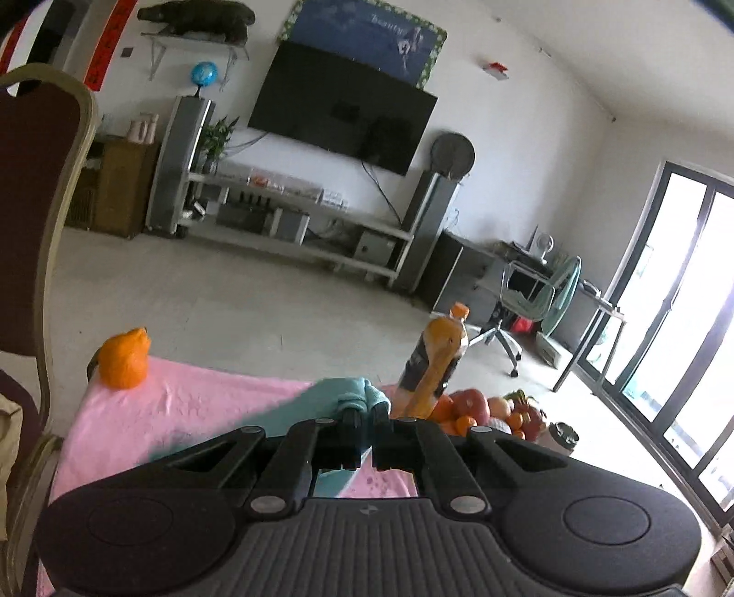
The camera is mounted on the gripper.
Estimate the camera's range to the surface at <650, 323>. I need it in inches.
Its depth is about 85.7 in.
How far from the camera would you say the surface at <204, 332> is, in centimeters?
The camera is 132.2 cm from the surface at <204, 332>.
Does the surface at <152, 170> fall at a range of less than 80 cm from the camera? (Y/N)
N
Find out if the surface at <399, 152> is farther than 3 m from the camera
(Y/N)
N
